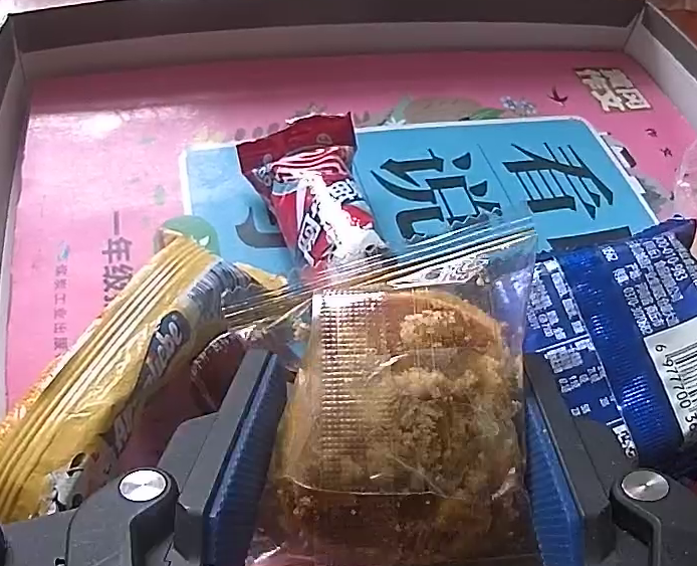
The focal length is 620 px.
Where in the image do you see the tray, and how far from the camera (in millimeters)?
(314, 12), 236 millimeters

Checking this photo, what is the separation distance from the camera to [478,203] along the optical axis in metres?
0.209

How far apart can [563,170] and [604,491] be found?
6.71 inches

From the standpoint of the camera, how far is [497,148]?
8.95 inches

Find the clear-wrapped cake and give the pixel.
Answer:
(405, 424)

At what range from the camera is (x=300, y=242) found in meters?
0.169

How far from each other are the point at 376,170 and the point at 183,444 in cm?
14.0

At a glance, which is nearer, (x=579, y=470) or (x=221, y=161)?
(x=579, y=470)

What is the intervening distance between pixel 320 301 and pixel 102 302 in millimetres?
85

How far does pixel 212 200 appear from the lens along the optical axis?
19.5 cm

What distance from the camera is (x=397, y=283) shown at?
0.119m

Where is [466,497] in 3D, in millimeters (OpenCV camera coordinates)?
(19, 37, 101)

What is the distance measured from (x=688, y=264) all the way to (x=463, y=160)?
4.13 inches

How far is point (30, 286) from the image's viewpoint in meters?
0.166

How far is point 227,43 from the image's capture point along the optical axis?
9.18 inches

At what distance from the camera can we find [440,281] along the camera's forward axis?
0.120 m

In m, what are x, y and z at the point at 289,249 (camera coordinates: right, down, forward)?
(-0.017, -0.009, 0.177)

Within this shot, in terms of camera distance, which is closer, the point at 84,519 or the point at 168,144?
the point at 84,519

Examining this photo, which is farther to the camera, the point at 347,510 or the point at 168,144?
the point at 168,144
